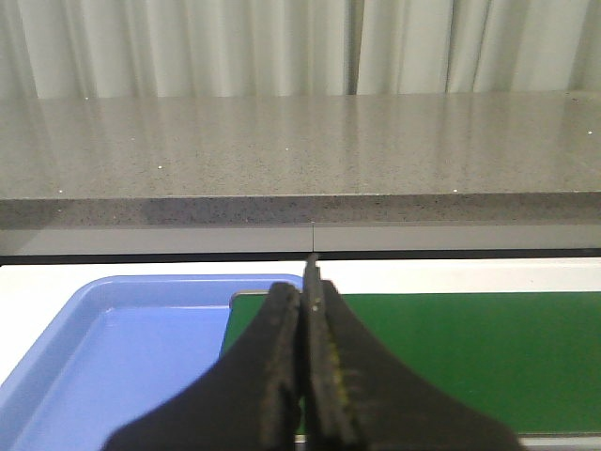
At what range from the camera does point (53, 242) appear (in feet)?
2.004

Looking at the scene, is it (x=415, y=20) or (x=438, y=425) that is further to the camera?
(x=415, y=20)

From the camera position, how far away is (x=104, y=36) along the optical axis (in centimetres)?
110.0

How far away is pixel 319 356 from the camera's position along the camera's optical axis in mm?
84

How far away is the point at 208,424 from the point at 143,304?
19.56 inches

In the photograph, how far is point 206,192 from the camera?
0.595 meters

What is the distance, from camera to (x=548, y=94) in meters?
1.066

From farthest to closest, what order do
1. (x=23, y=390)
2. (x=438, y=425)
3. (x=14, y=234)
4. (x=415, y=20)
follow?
(x=415, y=20)
(x=14, y=234)
(x=23, y=390)
(x=438, y=425)

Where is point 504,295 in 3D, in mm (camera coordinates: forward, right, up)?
(421, 185, -82)

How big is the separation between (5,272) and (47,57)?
2.327ft

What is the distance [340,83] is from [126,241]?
738 mm

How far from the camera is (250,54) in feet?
3.788

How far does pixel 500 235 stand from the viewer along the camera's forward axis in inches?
23.71

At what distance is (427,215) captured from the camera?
1.944 feet

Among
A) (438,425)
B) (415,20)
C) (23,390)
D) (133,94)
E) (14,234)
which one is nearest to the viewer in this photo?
(438,425)

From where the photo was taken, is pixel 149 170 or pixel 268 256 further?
pixel 149 170

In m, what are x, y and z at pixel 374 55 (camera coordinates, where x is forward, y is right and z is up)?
(1.158, 0.183, 0.372)

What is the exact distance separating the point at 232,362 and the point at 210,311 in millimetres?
454

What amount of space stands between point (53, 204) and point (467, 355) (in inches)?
20.04

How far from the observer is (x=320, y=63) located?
3.806ft

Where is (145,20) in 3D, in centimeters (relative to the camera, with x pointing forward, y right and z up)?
(111.0, -37.4, 44.1)

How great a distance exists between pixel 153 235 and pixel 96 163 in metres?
0.189

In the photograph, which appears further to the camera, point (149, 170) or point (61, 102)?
point (61, 102)
